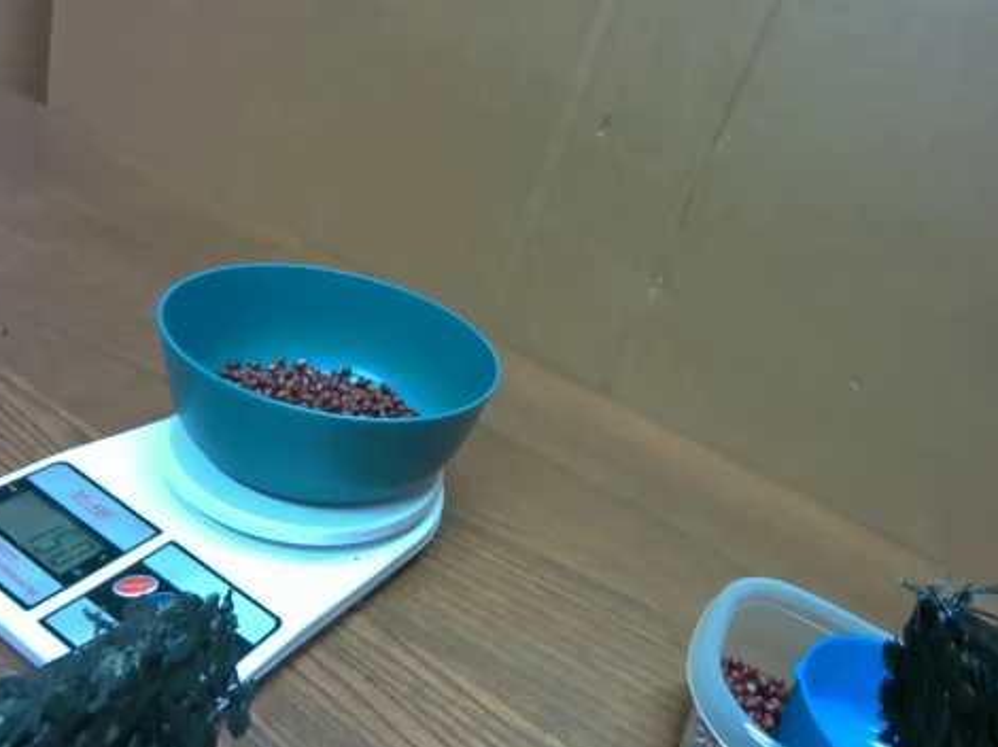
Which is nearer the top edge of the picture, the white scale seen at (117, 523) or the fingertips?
The white scale seen at (117, 523) is closer to the top edge than the fingertips.
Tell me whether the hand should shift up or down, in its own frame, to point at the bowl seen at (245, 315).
For pointing at the bowl seen at (245, 315), the required vertical shift in the tool frame is down.
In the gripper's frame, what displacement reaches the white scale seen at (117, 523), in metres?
Move the gripper 0.201 meters to the left, 0.112 meters down and 0.174 meters forward.
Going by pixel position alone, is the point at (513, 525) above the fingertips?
Yes.
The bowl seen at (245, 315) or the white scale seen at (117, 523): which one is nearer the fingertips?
The closer one is the white scale.
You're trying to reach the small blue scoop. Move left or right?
Right!
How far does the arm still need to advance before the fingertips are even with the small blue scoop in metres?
0.151 meters more.
